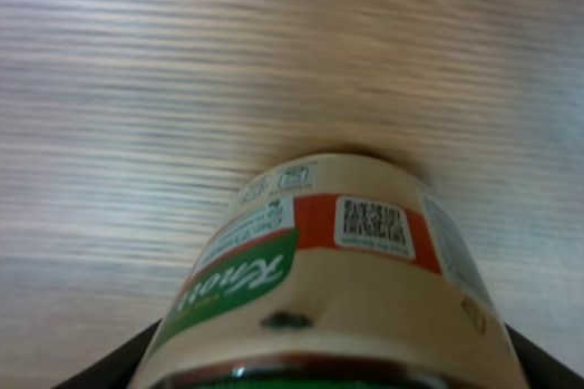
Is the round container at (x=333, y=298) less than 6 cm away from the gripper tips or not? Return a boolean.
True
